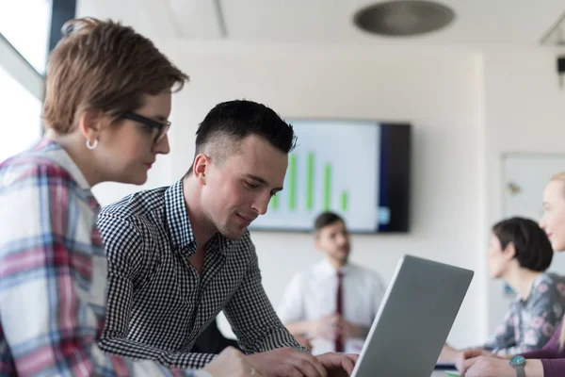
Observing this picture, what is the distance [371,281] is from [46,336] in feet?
10.2

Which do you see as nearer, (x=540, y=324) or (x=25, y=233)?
(x=25, y=233)

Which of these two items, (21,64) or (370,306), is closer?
(21,64)

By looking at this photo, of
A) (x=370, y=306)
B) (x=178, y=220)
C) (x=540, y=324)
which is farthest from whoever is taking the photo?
(x=370, y=306)

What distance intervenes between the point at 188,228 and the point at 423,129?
3.29m

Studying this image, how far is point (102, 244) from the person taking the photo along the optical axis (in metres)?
1.01

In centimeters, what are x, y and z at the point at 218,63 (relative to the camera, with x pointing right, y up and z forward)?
(-47, 93, 453)

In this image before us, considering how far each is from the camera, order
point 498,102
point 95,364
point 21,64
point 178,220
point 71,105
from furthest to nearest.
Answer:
point 498,102, point 21,64, point 178,220, point 71,105, point 95,364

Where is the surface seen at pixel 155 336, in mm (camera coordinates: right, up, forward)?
(-322, -375, 1543)

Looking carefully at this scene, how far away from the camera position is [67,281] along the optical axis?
2.93ft

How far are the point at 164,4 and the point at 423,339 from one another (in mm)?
3248

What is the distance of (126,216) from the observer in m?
1.41

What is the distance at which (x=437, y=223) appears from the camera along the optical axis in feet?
14.6

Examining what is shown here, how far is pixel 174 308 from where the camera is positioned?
5.07 ft

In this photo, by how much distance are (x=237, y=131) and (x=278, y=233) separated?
2.71m

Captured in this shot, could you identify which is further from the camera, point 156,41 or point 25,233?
point 156,41

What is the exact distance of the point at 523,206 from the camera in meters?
4.34

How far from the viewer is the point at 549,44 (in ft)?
14.8

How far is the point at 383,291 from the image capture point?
3.82 metres

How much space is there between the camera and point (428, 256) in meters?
4.43

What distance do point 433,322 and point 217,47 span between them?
3613 millimetres

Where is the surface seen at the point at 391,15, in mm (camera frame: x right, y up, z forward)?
(696, 1106, 3885)

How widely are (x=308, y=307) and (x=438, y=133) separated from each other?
5.51 feet
